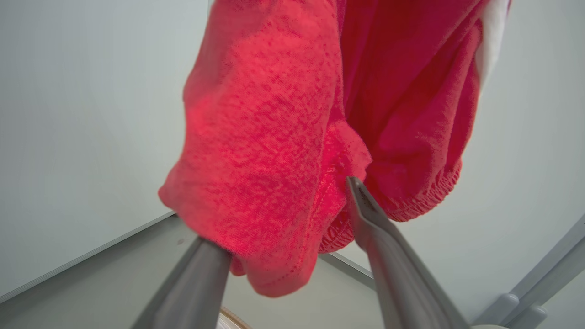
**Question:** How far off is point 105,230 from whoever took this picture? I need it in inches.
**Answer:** 22.0

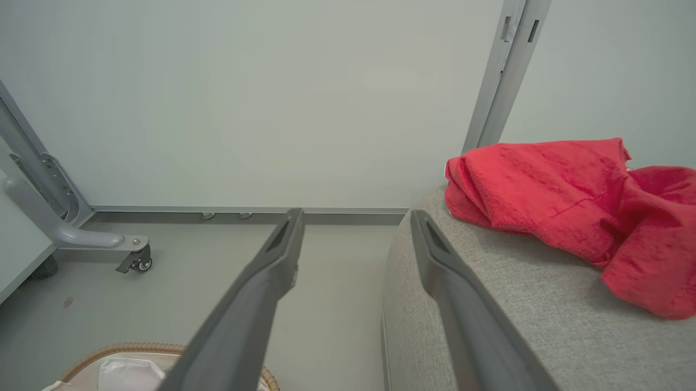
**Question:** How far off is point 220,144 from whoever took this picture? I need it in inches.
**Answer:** 23.2

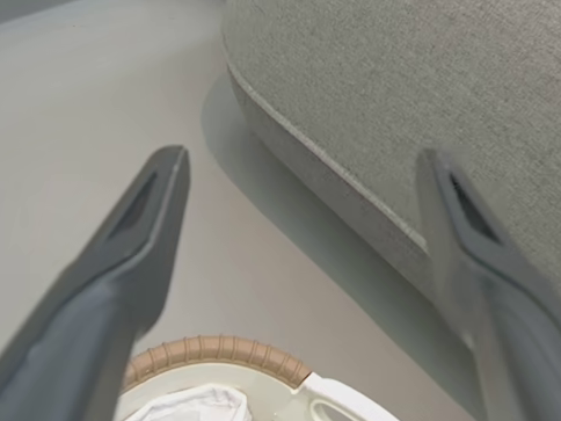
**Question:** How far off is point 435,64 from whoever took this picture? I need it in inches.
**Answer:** 11.9

